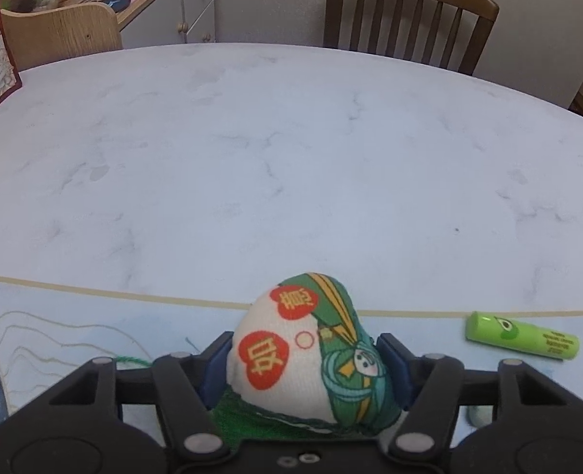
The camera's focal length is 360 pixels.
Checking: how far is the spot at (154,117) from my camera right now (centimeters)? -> The spot at (154,117) sits about 28 centimeters away.
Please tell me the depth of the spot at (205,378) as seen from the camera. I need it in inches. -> Its depth is about 4 inches.
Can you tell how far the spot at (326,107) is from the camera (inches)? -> 12 inches from the camera.
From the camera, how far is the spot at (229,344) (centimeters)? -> About 13 centimeters.
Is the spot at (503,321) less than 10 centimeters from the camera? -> no
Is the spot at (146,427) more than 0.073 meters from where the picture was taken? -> yes
